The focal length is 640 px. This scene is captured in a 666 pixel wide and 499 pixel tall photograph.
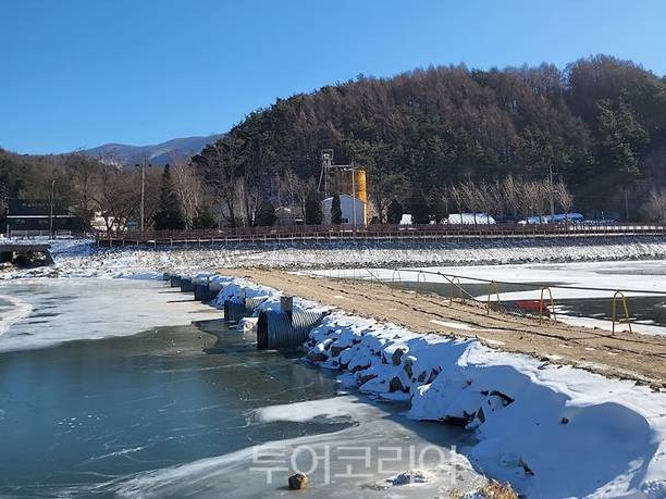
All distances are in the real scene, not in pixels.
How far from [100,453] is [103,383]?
4614 millimetres

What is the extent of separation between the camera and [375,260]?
67007mm

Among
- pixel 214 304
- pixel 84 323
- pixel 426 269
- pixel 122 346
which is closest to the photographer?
pixel 122 346

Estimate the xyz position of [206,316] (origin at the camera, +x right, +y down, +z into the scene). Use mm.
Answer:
(-4797, 2555, 24162)

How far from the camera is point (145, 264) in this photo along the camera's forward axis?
58868 mm

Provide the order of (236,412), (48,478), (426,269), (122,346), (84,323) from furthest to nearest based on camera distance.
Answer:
(426,269)
(84,323)
(122,346)
(236,412)
(48,478)

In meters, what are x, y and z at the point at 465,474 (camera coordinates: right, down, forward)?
(1.48, 2.53, 7.12)

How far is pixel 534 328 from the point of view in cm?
1571

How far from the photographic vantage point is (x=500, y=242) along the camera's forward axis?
2952 inches

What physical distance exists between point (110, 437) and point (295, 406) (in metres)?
2.99

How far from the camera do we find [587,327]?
16986 mm

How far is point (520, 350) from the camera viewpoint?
11345 millimetres

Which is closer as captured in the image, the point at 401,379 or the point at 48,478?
the point at 48,478

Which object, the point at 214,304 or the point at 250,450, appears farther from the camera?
the point at 214,304

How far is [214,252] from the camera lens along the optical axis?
63.7m

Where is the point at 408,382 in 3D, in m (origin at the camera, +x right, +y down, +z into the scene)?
(1.34, 2.36, 11.27)

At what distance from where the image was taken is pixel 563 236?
7855cm

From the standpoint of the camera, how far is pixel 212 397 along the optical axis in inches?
448

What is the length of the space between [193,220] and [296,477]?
7324 cm

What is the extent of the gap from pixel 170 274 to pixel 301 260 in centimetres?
1907

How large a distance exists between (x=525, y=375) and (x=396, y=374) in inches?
130

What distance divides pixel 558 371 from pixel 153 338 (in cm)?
1274
